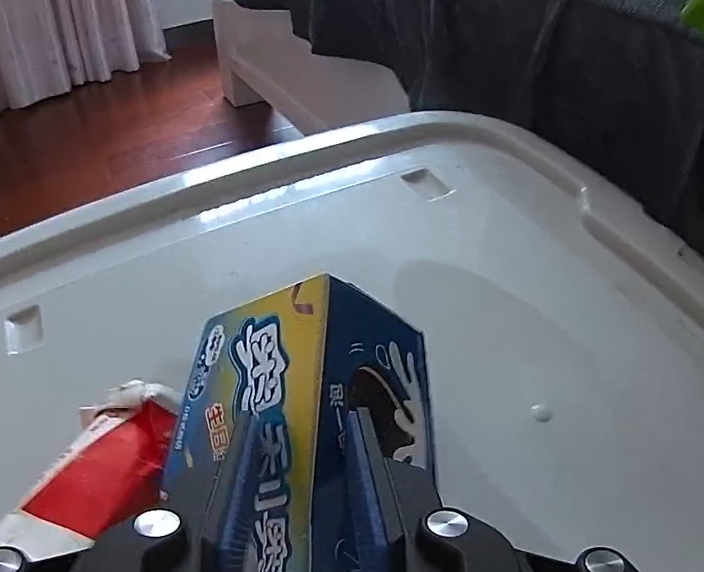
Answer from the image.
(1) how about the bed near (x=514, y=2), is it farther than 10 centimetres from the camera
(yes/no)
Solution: yes
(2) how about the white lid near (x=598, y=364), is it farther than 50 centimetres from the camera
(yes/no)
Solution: no
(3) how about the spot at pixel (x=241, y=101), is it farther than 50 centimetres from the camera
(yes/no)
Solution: yes
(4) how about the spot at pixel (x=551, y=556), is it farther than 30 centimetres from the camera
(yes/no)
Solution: no
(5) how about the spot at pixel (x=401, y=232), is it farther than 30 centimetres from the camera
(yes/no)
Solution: no
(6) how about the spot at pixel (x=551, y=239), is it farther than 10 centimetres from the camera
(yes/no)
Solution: yes
